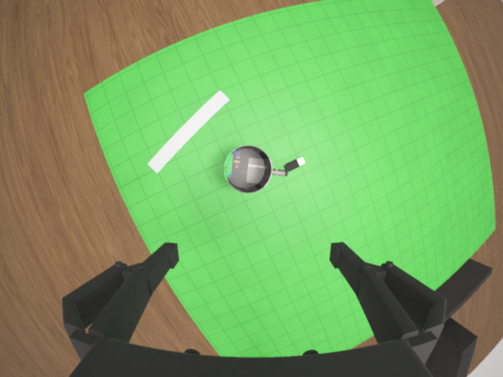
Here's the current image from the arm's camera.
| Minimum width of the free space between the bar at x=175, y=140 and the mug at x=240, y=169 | 70 mm |
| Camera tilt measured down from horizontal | 81° |
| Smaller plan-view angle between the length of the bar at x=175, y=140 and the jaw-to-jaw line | 45° |
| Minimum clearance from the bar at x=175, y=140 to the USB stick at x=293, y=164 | 151 mm |
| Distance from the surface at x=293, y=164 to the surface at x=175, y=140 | 211 mm |
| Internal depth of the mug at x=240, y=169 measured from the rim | 59 mm |
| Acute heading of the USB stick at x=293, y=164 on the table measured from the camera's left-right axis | 25° |
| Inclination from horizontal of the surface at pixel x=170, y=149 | 0° |
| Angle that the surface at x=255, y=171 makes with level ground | 0° |
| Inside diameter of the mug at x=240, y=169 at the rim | 69 mm |
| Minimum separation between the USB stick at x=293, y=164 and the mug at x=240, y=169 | 15 mm |
